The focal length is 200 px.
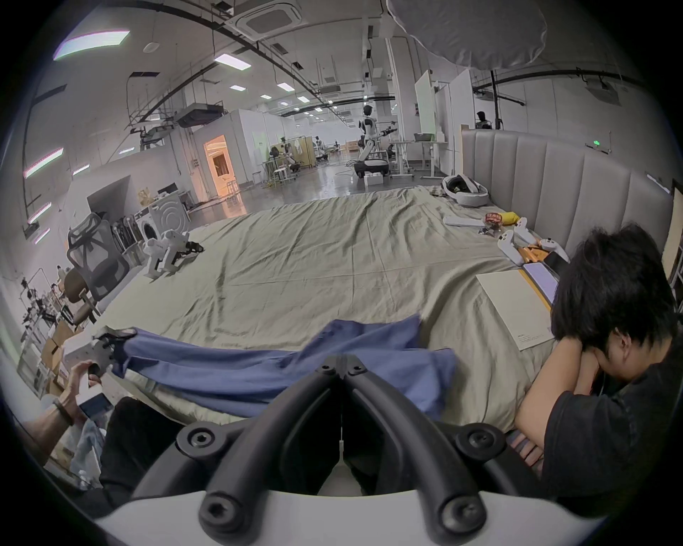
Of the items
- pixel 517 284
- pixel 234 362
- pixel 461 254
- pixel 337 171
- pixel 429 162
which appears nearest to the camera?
pixel 234 362

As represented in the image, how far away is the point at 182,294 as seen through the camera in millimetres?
533

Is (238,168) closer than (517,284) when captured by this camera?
No

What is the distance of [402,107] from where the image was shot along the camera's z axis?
4.20m

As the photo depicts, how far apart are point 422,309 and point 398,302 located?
5.1cm

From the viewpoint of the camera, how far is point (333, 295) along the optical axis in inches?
17.17

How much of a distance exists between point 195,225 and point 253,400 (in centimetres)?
511.0

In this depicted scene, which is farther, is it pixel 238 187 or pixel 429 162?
pixel 238 187

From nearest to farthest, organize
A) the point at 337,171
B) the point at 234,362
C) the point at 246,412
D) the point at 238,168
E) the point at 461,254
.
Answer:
the point at 246,412 → the point at 234,362 → the point at 461,254 → the point at 337,171 → the point at 238,168

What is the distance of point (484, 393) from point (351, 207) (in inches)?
33.60

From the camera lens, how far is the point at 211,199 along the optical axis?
638.8 cm

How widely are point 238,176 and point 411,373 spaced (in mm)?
8026

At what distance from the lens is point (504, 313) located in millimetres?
308

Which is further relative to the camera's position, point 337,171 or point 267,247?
point 337,171

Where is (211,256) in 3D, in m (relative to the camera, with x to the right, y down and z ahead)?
(-0.541, -0.071, 0.732)

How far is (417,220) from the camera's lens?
68.2 cm

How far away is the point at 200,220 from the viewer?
13.617 feet

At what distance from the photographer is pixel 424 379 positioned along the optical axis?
22.6 cm

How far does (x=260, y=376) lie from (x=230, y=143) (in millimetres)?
8060

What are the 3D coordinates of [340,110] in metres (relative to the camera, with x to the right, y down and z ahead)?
(-0.037, -5.784, 5.681)

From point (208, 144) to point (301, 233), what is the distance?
27.083 feet

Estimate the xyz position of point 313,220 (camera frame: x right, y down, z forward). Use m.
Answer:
(-0.121, -0.227, 0.837)

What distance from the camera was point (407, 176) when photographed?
365.5 centimetres
